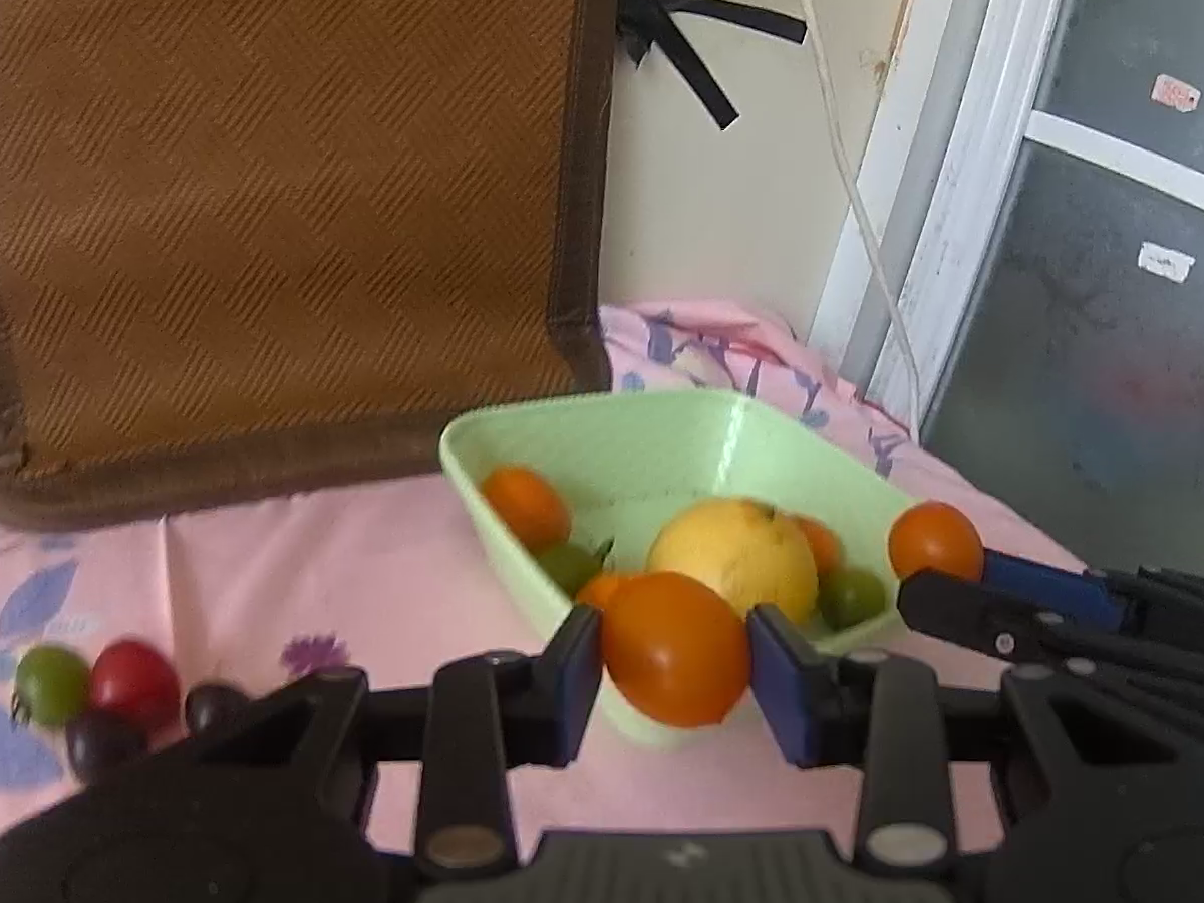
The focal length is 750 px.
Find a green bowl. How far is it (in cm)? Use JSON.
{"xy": [627, 441], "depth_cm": 35.5}
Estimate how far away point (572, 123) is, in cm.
39.8
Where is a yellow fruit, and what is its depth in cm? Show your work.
Location: (734, 557)
Endpoints: (671, 519), (819, 590)
Apparent size = sqrt((819 - 671)^2 + (590 - 519)^2) = 164 px
True size ≈ 5.9 cm
Distance = focal length * true size / apparent size = 750 * 5.9 / 164 = 27.0 cm
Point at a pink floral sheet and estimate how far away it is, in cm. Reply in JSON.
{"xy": [286, 562], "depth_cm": 26.9}
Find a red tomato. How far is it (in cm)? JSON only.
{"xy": [132, 679], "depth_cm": 17.1}
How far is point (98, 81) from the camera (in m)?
0.236
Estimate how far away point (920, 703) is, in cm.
8.8
